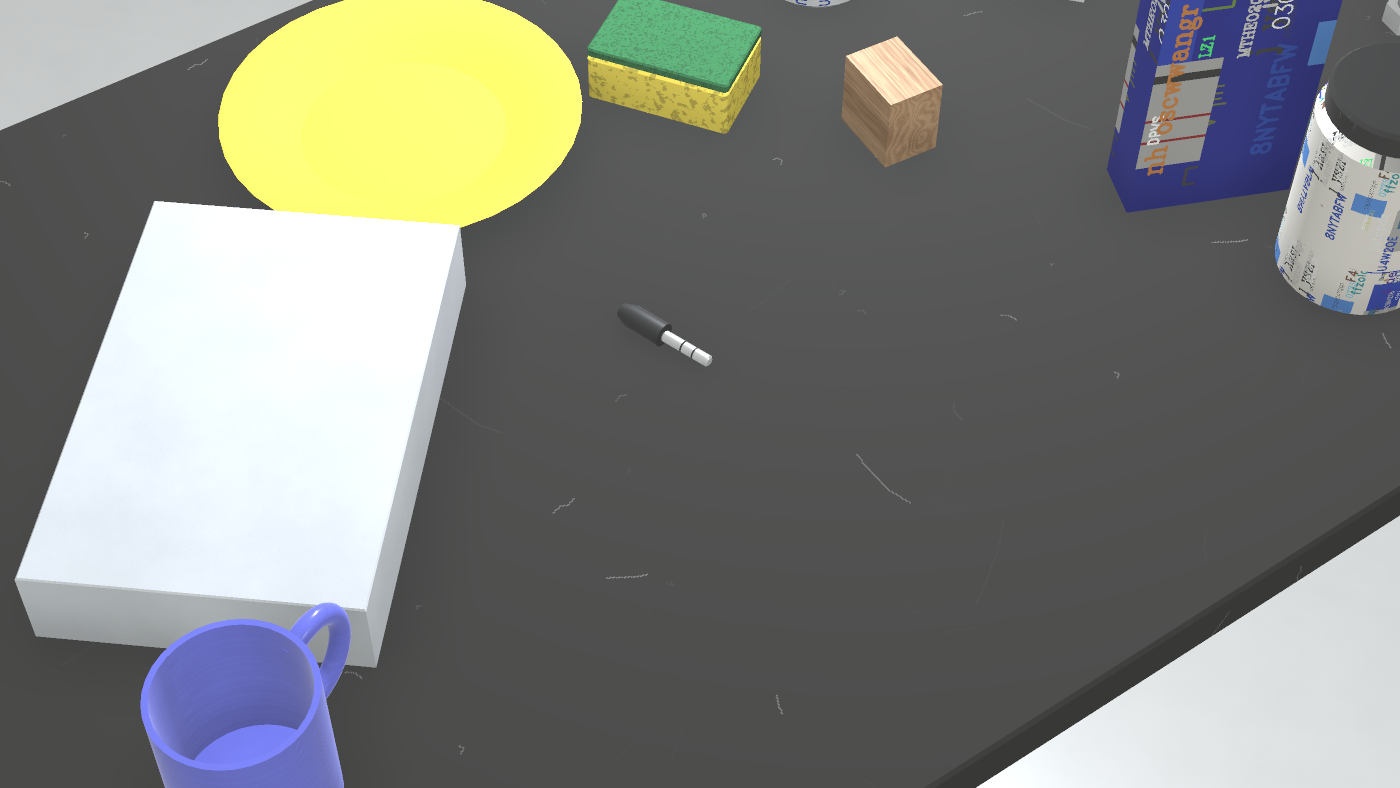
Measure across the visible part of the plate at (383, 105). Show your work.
Actual size ≈ 20.2 cm
Opposite edges: (225, 91), (579, 124)
Size in the image = √((579 − 225)² + (124 − 91)²) = 356 px
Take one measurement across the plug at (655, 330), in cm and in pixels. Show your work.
Actual size ≈ 5.8 cm
Opposite edges: (619, 309), (710, 362)
Size in the image = √((710 − 619)² + (362 − 309)²) = 105 px
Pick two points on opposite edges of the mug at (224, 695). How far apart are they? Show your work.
Actual size ≈ 8.0 cm
Opposite edges: (141, 695), (329, 695)
Size in the image = 329 − 141 = 188 px
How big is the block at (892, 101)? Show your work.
Actual size ≈ 7.1 cm
Opposite edges: (850, 54), (933, 147)
Size in the image = √((933 − 850)² + (147 − 54)²) = 125 px
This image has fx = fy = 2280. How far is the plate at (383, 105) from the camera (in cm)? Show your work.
Depth = focal length × actual size / size in the image = 2280 × 20.2 / 356 = 129.4 cm
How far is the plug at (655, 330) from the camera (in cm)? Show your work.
Depth = focal length × actual size / size in the image = 2280 × 5.8 / 105 = 125.9 cm
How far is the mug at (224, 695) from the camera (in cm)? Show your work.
Depth = focal length × actual size / size in the image = 2280 × 8.0 / 188 = 97.0 cm
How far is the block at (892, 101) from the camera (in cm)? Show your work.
Depth = focal length × actual size / size in the image = 2280 × 7.1 / 125 = 129.5 cm
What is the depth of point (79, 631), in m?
1.064
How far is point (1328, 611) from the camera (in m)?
2.031
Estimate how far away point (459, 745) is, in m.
1.035
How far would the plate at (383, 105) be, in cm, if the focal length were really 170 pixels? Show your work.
Depth = focal length × actual size / size in the image = 170 × 20.2 / 356 = 9.6 cm
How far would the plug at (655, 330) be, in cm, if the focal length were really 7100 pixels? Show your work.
Depth = focal length × actual size / size in the image = 7100 × 5.8 / 105 = 392.2 cm
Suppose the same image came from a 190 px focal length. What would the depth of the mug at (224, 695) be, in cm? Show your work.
Depth = focal length × actual size / size in the image = 190 × 8.0 / 188 = 8.1 cm
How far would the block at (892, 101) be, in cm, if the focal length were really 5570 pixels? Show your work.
Depth = focal length × actual size / size in the image = 5570 × 7.1 / 125 = 316.4 cm
